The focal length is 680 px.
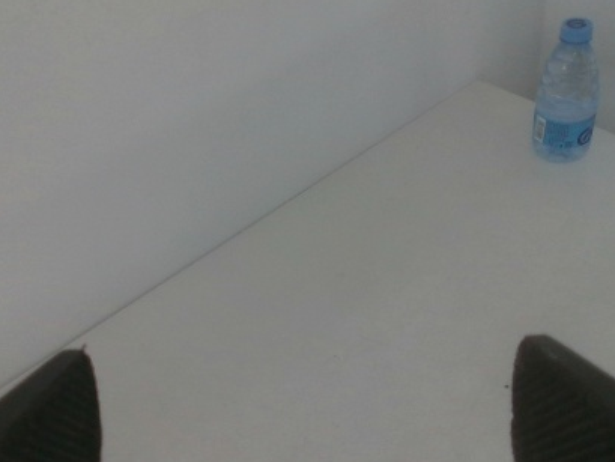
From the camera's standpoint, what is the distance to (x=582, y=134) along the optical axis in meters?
0.780

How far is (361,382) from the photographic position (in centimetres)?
64.0

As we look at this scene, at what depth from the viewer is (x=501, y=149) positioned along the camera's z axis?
0.839m

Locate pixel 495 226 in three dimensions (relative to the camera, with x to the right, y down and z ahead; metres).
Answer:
(0.205, -0.005, 0.752)

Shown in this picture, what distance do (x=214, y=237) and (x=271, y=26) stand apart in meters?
0.247

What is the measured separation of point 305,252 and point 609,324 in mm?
314

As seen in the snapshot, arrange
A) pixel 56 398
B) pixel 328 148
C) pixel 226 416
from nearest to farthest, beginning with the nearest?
pixel 56 398 < pixel 226 416 < pixel 328 148

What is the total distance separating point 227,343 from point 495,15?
1.851 ft

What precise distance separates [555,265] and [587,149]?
0.614ft

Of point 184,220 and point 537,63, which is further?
point 537,63

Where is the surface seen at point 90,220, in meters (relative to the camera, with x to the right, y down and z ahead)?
(-0.213, -0.010, 0.663)

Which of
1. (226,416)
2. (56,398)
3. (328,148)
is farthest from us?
(328,148)

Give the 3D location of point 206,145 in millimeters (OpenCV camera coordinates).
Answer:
(-106, -90, 713)

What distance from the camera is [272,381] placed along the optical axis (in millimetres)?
651

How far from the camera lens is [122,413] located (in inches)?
25.43

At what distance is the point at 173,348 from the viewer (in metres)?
0.696

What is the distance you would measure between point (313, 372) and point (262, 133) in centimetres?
27.0

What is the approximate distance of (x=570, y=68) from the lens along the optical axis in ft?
2.405

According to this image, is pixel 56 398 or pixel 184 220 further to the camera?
pixel 184 220

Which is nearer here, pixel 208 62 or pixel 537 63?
pixel 208 62

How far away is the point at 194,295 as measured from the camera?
744 millimetres

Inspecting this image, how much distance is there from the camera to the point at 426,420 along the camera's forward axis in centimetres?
59.7

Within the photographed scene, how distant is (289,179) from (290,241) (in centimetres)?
8.2
